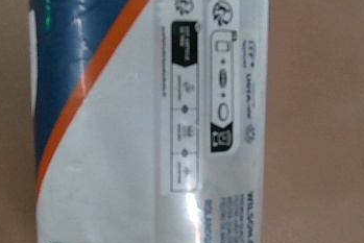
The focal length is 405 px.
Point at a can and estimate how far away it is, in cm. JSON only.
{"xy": [148, 136], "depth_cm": 9.3}
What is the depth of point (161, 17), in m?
0.091
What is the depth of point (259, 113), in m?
0.107
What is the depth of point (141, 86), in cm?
9.2
